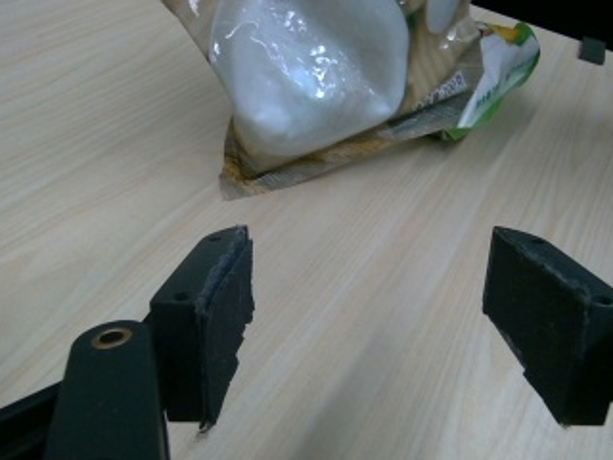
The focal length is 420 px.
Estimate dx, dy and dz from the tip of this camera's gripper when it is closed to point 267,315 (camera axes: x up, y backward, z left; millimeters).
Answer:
(-28, -61, 33)

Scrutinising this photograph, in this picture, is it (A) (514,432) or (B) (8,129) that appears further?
(B) (8,129)

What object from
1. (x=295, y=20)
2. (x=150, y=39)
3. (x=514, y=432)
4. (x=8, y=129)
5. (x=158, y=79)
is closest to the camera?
(x=514, y=432)

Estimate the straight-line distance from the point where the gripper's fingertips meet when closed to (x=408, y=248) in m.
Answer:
0.093

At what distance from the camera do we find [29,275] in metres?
0.181

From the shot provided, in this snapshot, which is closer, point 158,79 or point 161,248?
point 161,248

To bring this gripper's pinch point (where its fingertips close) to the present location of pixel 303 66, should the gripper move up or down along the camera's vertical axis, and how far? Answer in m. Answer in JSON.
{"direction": "up", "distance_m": 0.081}

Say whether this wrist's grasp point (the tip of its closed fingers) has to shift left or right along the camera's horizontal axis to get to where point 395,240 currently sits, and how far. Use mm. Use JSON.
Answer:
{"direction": "right", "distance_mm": 27}

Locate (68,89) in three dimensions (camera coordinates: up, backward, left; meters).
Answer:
(0.087, -0.265, 0.147)

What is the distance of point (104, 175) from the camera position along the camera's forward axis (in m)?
0.219

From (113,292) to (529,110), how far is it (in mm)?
283

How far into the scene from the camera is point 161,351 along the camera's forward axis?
7.1 centimetres

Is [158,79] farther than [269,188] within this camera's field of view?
Yes

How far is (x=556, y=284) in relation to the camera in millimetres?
73

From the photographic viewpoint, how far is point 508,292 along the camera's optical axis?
0.089m

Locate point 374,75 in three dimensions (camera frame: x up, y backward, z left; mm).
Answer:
(74, -198, -33)

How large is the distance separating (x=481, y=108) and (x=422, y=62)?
48mm

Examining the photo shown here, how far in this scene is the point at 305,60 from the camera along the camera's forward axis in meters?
0.187

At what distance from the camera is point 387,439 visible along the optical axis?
0.145 meters

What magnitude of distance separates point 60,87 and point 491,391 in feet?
0.957

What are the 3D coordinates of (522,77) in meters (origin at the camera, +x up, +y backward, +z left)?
(0.098, -0.256, -0.138)

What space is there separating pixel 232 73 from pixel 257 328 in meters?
0.107

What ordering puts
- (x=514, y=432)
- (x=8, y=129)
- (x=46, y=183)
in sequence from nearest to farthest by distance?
(x=514, y=432), (x=46, y=183), (x=8, y=129)

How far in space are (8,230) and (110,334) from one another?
0.162m

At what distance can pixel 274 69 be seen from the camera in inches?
7.20

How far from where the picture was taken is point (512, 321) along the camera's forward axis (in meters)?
0.087

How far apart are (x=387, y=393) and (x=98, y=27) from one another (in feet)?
1.060
